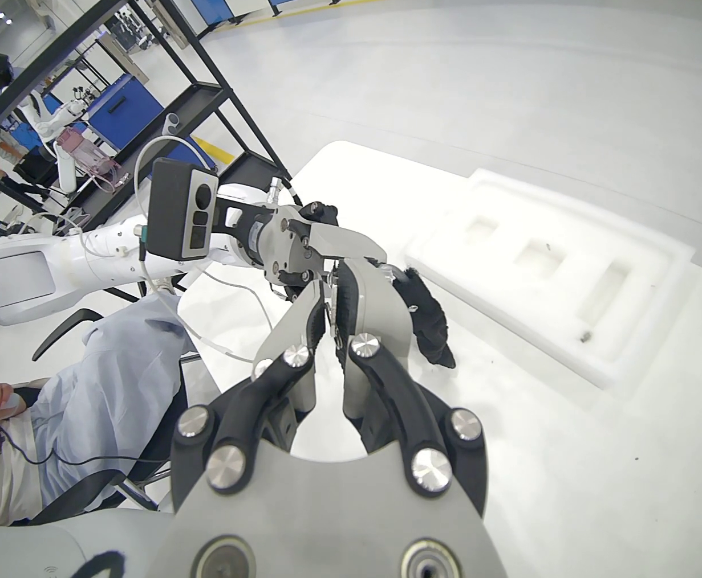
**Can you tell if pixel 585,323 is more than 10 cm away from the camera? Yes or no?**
yes

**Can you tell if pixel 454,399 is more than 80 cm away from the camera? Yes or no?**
no

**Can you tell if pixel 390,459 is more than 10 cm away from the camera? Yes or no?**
no

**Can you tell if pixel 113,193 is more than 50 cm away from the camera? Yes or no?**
yes

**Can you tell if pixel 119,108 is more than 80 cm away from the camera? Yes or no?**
yes

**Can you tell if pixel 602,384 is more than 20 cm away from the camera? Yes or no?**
yes

